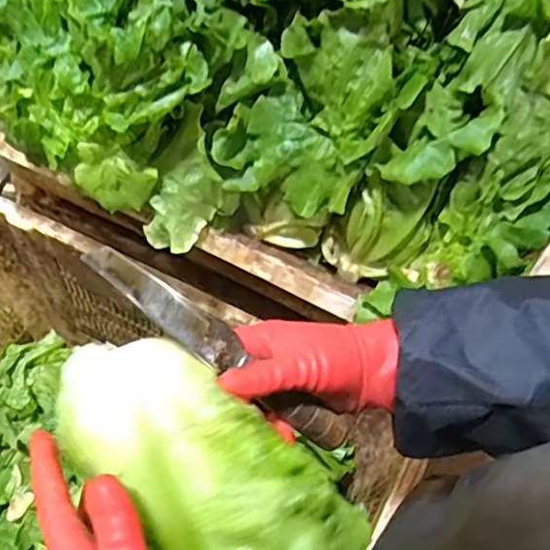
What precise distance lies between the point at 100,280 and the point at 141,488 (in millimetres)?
566

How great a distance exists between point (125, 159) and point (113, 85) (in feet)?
0.199

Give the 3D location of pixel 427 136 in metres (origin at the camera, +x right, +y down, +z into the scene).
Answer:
(0.127, -0.114, 0.554)

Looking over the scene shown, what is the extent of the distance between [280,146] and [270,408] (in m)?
0.250

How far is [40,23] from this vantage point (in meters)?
0.506

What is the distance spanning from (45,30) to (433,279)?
40.1cm

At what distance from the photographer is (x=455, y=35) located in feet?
1.858

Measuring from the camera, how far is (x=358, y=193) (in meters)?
0.583

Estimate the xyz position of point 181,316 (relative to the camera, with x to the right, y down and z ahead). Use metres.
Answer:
(-0.058, 0.027, 0.357)

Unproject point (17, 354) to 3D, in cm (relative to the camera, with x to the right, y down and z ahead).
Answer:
(-44.4, 13.9, 98.3)

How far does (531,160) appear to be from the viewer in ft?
1.820

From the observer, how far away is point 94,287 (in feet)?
2.726

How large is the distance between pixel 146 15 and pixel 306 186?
19.3 centimetres

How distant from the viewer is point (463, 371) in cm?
36.0

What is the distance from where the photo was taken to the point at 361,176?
0.551 metres

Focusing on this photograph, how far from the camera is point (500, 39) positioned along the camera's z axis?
552 mm

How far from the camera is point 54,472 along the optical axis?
30.1 centimetres

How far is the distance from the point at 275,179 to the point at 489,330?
0.258 metres
